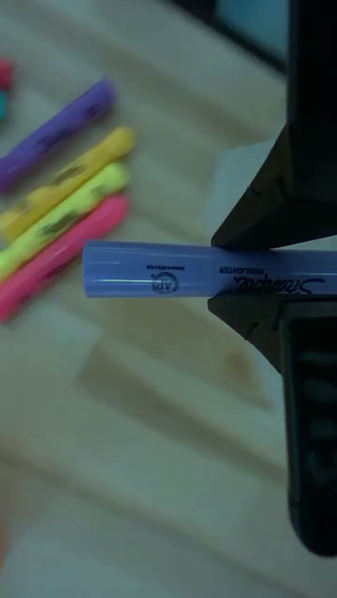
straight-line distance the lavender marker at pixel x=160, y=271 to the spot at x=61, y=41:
26.4 centimeters
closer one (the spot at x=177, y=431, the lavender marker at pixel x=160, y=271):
The lavender marker at pixel x=160, y=271
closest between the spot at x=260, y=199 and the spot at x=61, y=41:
The spot at x=260, y=199
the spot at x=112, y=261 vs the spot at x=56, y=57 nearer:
The spot at x=112, y=261
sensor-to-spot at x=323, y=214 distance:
6.8 centimeters
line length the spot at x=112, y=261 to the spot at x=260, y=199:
4.5 centimeters
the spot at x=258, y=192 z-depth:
7.0 centimeters
